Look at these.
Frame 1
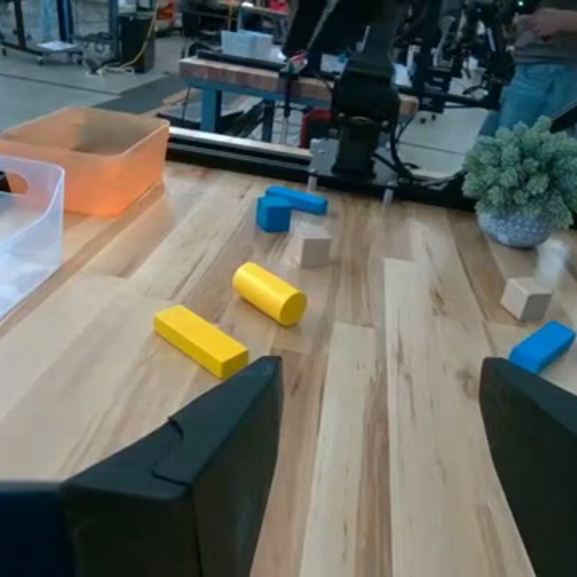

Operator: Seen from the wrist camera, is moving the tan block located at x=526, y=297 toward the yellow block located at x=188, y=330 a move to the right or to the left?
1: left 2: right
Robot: 1
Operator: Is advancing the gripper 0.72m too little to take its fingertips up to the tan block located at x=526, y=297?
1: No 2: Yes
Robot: 1
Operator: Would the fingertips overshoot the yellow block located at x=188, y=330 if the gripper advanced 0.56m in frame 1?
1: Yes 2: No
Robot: 1
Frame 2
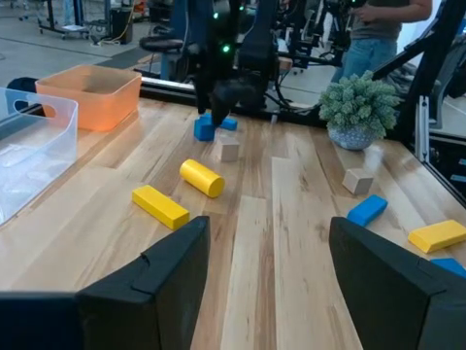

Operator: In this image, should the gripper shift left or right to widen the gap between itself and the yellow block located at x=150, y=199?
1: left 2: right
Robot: 2
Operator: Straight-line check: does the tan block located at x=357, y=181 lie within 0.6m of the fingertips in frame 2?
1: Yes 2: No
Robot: 1
